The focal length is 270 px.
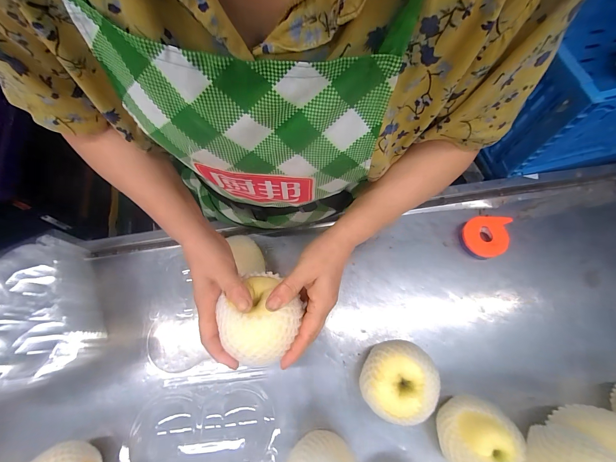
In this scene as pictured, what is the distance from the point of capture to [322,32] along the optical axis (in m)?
0.17

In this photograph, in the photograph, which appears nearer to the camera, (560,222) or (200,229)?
(200,229)

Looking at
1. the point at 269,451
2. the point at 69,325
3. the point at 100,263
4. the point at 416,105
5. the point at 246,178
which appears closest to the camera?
the point at 416,105

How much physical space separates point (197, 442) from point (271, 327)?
26.4 cm

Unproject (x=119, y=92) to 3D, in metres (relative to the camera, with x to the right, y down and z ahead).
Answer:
(-0.156, -0.115, 0.226)

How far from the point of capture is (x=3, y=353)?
37.3cm

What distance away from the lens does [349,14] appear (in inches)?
6.46

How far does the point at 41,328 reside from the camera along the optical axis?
1.266 ft

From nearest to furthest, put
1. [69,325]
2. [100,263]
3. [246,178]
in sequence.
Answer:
1. [246,178]
2. [69,325]
3. [100,263]

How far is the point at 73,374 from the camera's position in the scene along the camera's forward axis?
0.43 metres

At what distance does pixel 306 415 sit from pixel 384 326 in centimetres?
18.0

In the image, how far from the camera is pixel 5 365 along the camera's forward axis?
36.7 cm

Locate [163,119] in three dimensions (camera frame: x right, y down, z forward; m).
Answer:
(-0.118, -0.090, 0.221)

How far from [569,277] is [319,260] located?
1.576 ft

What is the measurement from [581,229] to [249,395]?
2.131 ft

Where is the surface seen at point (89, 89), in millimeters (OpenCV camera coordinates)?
(-182, -118, 227)

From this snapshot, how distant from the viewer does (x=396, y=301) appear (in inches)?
18.34

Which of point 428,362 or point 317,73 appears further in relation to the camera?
point 428,362

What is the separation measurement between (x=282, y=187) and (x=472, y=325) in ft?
1.28

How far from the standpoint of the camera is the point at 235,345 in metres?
0.27

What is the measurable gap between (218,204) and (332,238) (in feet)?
0.80

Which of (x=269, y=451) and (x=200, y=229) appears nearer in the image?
(x=200, y=229)

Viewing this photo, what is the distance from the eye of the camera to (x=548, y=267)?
47.5cm
